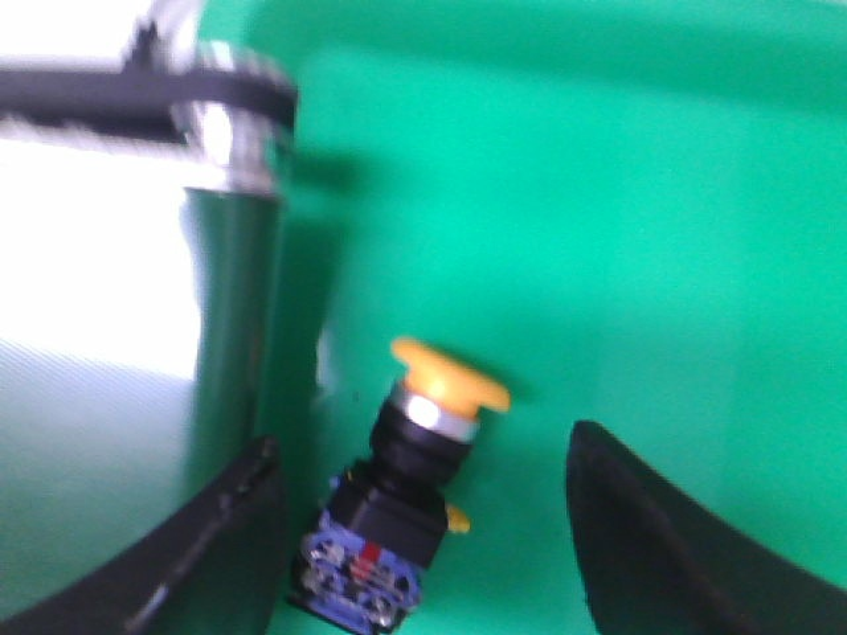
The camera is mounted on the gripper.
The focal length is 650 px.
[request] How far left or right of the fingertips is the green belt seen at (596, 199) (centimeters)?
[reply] That's 5.6 centimeters to the right.
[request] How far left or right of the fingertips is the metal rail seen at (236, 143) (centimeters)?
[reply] That's 4.4 centimeters to the left.
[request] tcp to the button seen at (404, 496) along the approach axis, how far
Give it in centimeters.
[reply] 5.3 centimeters in the pointing direction.
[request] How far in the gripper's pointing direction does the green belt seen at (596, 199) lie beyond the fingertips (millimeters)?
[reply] Looks like 121 millimeters.
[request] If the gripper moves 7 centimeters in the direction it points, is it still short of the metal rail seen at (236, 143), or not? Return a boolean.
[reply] False
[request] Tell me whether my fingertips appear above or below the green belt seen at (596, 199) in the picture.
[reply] The fingertips appear below the green belt seen at (596, 199) in the picture.
